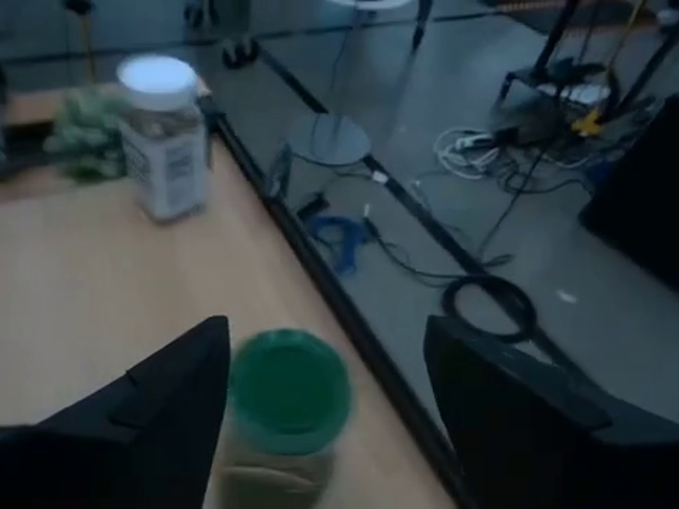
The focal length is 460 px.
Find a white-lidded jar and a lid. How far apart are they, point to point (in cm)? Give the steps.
White-lidded jar: at (161, 120), depth: about 27.5 cm
Lid: at (159, 79), depth: about 26.9 cm
Difference across the image: about 2.2 cm
Depth difference = 27.5 - 26.9 = 0.6 cm
Total distance = sqrt(difference across the image^2 + depth difference^2) = sqrt(2.2^2 + 0.6^2) = 2.3 cm
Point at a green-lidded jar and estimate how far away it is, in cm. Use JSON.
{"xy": [290, 390], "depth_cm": 14.5}
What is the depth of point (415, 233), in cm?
173.4
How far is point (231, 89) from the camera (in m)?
2.29
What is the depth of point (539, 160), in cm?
213.1
